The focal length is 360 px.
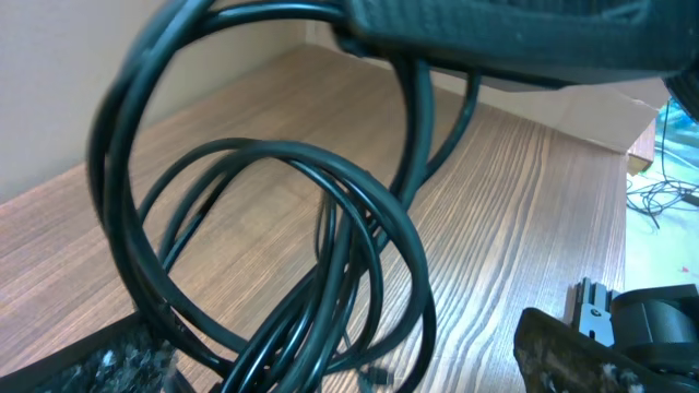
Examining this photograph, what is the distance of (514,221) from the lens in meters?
0.56

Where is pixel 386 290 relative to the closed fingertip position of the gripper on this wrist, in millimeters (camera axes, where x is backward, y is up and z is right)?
(-358, -86, 47)

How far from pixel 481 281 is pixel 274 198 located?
1.057 feet

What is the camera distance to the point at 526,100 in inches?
30.32

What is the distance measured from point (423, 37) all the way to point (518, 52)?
2.3cm

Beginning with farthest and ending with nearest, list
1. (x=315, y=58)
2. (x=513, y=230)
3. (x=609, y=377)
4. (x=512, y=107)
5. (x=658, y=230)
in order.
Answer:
(x=658, y=230), (x=315, y=58), (x=512, y=107), (x=513, y=230), (x=609, y=377)

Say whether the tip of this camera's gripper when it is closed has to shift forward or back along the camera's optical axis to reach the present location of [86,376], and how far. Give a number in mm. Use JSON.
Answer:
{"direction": "back", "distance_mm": 31}

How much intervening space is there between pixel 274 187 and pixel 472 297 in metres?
0.33

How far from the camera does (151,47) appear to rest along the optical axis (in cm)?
6.5

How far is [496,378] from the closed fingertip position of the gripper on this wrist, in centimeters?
37.5

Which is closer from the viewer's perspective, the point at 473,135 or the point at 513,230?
the point at 513,230

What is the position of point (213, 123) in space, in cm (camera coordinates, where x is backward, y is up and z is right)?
(-67.0, 14.0, -25.9)

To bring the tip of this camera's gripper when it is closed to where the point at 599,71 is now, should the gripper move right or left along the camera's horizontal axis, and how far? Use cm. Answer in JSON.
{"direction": "right", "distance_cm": 6.0}

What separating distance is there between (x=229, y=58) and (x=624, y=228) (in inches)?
32.01

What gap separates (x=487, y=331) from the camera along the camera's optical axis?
0.43m

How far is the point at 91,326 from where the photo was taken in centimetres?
38.8

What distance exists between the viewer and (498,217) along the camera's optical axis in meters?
0.56

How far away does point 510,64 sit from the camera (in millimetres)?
80

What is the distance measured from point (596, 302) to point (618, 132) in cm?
44.4

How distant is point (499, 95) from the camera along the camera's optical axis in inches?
31.20

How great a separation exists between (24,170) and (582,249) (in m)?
0.84

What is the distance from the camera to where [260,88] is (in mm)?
774

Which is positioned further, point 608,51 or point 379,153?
point 379,153

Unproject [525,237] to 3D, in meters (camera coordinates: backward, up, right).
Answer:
(-0.538, -0.061, 0.269)

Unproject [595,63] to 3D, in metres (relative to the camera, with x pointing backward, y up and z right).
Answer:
(-0.079, 0.030, 0.056)

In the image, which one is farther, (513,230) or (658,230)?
(658,230)

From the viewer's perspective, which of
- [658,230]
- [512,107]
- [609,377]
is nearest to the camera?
[609,377]
